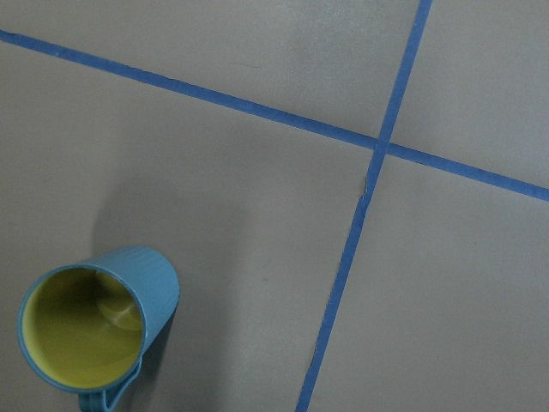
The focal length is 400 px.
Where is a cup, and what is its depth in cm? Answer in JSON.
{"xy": [93, 330], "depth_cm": 30.9}
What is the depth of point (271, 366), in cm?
34.6
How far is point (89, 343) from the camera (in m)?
0.296
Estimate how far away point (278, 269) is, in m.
0.342
